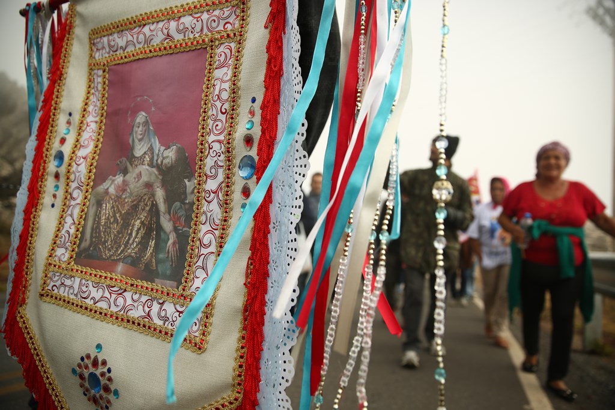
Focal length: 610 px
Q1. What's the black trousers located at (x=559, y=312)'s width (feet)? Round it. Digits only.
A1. 1

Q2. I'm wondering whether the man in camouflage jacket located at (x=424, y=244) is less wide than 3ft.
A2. Yes.

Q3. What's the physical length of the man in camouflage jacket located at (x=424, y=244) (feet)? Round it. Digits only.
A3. 6

